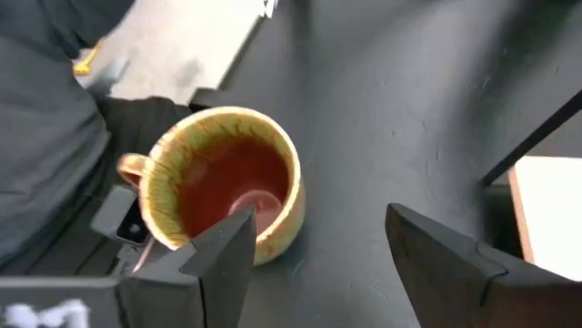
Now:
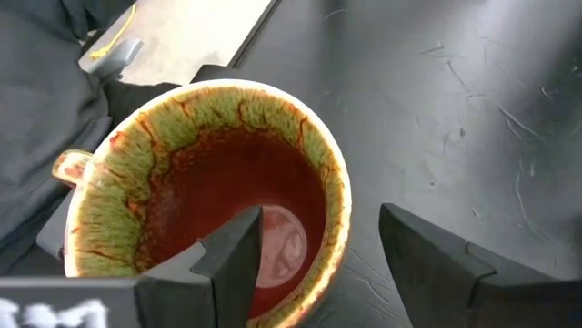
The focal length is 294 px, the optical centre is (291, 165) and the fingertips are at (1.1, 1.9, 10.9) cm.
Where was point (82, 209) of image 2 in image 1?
[149, 186]
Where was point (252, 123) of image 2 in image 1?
[244, 133]
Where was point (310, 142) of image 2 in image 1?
[279, 144]
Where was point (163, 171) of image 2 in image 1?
[188, 165]
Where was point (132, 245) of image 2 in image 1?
[173, 209]
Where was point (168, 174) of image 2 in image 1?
[192, 166]
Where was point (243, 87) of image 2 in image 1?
[239, 112]
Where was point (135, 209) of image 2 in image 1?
[174, 188]
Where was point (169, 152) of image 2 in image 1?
[193, 153]
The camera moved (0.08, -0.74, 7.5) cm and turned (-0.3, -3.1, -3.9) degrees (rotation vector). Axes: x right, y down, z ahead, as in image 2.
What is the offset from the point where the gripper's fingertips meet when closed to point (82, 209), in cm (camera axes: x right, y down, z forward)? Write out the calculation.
In image 1: (149, 186)
Lens distortion: small
With the camera's turn undone = (149, 186) rotated by (0.3, 3.1, 3.9) degrees = (167, 175)
Disparity in x = 167 - 82 = 85 px
Pixels from centre = 167 - 291 = -124 px
Depth = (focal length × move right - pixels from centre × move ahead) / disparity = (294 × 0.08 - (-124) × 7.5) / 85 = (23.52 - (-930)) / 85 = 953.52 / 85 = 11.2 cm
Right of the camera = (x - centre x) × depth / focal length = (82 - 291) × 11.2 / 294 = -8.0 cm
Down from the camera = (y - centre y) × depth / focal length = (209 - 165) × 11.2 / 294 = 1.7 cm
Offset = (right, down, depth) - fingertips = (-8.0, 1.7, 11.2) - (1.1, 1.9, 10.9) = (-9.1, -0.2, 0.3) cm
Would the fingertips close on that exact spot? no
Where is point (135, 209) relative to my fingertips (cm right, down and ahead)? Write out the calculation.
In image 1: (174, 188)
Lens distortion: small
With the camera's turn undone = (174, 188) rotated by (0.3, 3.1, 3.9) degrees = (191, 179)
Disparity in x = 191 - 135 = 56 px
Pixels from centre = 191 - 291 = -100 px
Depth = (focal length × move right - pixels from centre × move ahead) / disparity = (294 × 0.08 - (-100) × 7.5) / 56 = (23.52 - (-750)) / 56 = 773.52 / 56 = 13.8 cm
Right of the camera = (x - centre x) × depth / focal length = (135 - 291) × 13.8 / 294 = -7.3 cm
Down from the camera = (y - centre y) × depth / focal length = (209 - 165) × 13.8 / 294 = 2.1 cm
Offset = (right, down, depth) - fingertips = (-7.3, 2.1, 13.8) - (1.1, 1.9, 10.9) = (-8.4, 0.2, 2.9) cm
Would the fingertips close on that exact spot? no
